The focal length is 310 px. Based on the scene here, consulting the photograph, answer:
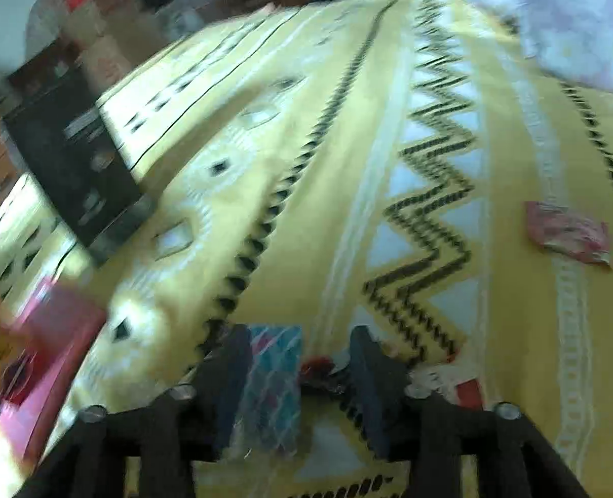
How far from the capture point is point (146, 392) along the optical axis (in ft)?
0.614

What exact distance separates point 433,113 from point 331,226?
195mm

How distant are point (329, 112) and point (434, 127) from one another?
0.406 ft

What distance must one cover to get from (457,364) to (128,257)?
0.967 feet

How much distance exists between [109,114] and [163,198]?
47.7 centimetres

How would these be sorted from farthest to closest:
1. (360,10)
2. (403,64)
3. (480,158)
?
(360,10), (403,64), (480,158)

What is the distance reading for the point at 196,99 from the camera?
1.541ft

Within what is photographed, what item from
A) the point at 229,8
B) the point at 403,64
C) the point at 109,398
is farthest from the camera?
the point at 229,8

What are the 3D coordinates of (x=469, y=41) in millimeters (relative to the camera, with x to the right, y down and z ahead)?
(305, -387, 425)

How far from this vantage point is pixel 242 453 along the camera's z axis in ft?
0.498

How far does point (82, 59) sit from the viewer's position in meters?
1.137

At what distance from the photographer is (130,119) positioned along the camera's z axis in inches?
19.77

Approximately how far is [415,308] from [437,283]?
0.96 inches

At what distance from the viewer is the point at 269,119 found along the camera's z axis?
1.170 feet

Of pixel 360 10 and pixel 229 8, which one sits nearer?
pixel 360 10

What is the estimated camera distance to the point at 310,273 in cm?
22.4

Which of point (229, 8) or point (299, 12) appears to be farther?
point (229, 8)

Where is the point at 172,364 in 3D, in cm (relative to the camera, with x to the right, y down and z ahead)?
(-9.6, 8.3, 19.8)

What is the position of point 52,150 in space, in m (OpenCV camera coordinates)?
(-0.223, -0.088, 0.195)

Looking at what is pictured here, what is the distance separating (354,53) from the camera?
446 mm

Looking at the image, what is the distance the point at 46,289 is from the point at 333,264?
0.312m

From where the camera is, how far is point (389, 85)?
0.361 meters

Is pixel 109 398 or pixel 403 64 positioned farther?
pixel 403 64
